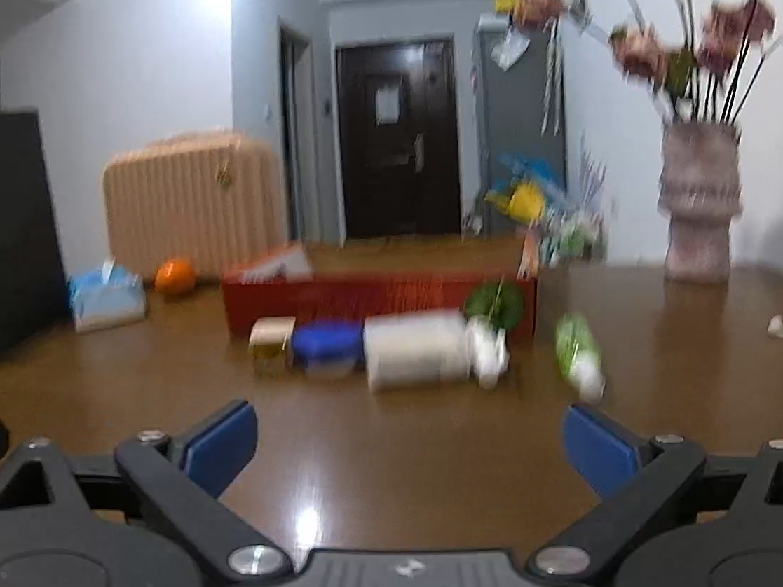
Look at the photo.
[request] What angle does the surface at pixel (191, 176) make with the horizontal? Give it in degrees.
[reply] ~90°
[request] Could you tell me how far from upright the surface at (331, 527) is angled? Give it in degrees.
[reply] ~90°
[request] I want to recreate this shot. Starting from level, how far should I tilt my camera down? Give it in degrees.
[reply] ~14°
